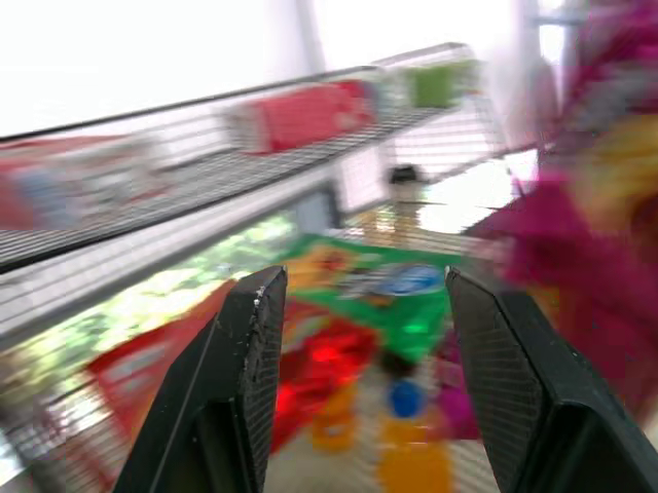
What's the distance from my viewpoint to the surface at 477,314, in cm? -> Approximately 8.5 cm.
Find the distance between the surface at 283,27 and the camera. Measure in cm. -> Maybe 79.3 cm.
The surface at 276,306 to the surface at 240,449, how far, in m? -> The distance is about 0.032 m.
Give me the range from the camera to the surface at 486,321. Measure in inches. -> It's roughly 3.2 in from the lens.
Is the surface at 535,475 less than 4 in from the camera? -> yes
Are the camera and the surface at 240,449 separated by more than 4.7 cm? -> yes
